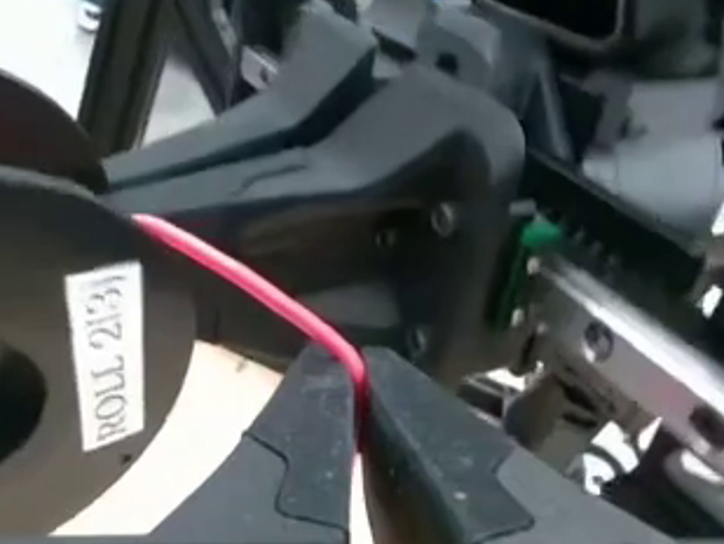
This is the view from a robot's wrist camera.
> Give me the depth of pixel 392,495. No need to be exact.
83 mm
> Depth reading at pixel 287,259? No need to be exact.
128 mm
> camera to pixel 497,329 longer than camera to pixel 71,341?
Yes
